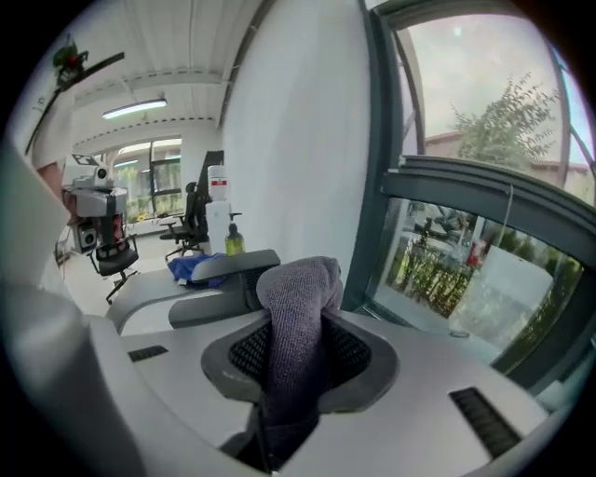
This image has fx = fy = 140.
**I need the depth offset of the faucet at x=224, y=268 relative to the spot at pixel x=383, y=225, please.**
-35.5 cm

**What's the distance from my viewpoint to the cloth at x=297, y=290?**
9.4 cm

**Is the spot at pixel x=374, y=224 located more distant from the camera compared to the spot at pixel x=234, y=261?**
Yes

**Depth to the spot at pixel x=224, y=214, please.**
162.1 cm

